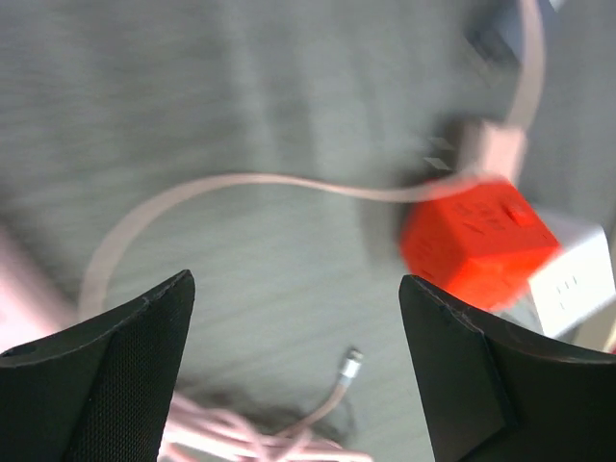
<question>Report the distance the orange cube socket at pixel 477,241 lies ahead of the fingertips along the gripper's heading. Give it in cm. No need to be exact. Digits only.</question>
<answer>4</answer>
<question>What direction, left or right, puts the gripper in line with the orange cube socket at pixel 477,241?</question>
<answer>right</answer>
